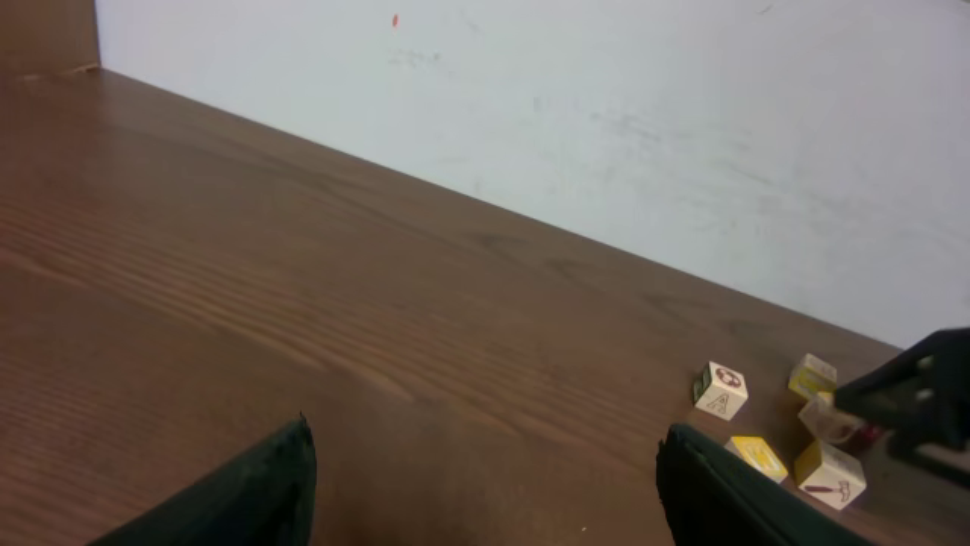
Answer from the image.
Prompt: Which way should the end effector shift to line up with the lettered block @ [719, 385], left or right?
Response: Right.

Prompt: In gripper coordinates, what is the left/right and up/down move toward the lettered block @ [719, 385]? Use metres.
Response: 0.181 m to the right, 0.176 m down.

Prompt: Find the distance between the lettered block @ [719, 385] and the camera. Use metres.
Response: ~0.385 m.

